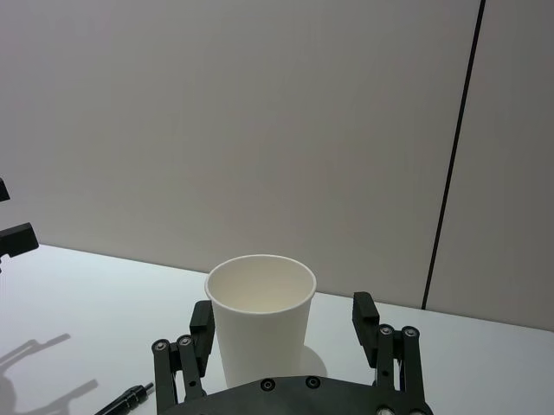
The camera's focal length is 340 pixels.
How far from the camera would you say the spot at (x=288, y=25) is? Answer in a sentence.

The distance from the camera to the spot at (x=288, y=25) is 34.3 centimeters.

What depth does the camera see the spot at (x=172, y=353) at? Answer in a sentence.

Relative to the camera, the spot at (x=172, y=353) sits at a depth of 13.2 centimeters.

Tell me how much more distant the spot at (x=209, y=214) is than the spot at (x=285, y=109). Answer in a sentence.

The spot at (x=209, y=214) is more remote from the camera than the spot at (x=285, y=109) by 7.7 centimeters.

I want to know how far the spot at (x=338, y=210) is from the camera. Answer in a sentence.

From where the picture was taken, the spot at (x=338, y=210) is about 39.9 centimeters away.

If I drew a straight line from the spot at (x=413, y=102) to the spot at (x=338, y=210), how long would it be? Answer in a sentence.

The distance separating the spot at (x=413, y=102) and the spot at (x=338, y=210) is roughly 14.0 centimeters.

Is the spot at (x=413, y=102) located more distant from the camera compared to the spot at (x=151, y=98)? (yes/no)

No.

